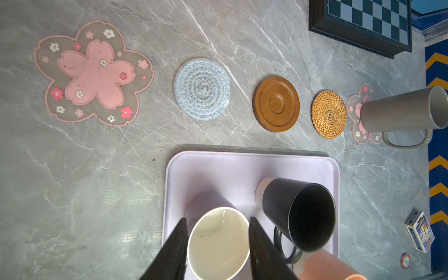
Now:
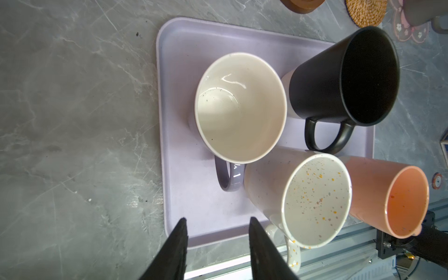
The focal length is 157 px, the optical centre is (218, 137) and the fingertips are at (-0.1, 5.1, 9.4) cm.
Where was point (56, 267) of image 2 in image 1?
out of view
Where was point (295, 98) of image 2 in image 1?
[266, 208]
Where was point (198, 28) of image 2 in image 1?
[197, 154]
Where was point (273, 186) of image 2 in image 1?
out of view
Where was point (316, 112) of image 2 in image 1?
[278, 228]
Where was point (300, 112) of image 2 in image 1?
[270, 218]
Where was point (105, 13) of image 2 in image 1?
[133, 148]
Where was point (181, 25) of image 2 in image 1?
[185, 154]
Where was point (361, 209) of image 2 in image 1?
out of view
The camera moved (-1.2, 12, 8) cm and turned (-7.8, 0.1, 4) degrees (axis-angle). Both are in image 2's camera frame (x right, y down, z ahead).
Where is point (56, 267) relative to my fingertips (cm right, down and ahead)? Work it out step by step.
Same point in image 1: out of view, so can't triangulate
Depth ~ 17.7 cm
Right of the camera ~ -18.2 cm
Down from the camera ~ 13.8 cm
Offset = (right, down, depth) - fingertips = (-18.2, 13.8, 17.7) - (-0.1, 5.1, 9.4) = (-18.1, 8.7, 8.3) cm
Would the fingertips close on that exact spot? no
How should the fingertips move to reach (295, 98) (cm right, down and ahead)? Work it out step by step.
Same point in image 1: (266, 208)
Lens distortion: small, but non-square pixels can throw off triangulation
Depth ~ 20.5 cm
Right of the camera ~ 10.1 cm
Down from the camera ~ -4.8 cm
Offset = (right, down, depth) - fingertips = (10.1, -4.8, 20.5) - (-0.1, 5.1, 9.4) = (10.2, -9.9, 11.1) cm
Would the fingertips close on that exact spot? no
